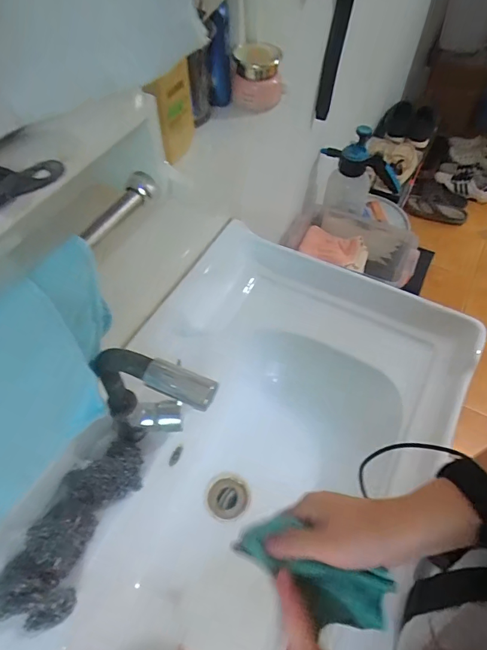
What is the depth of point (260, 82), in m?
0.432
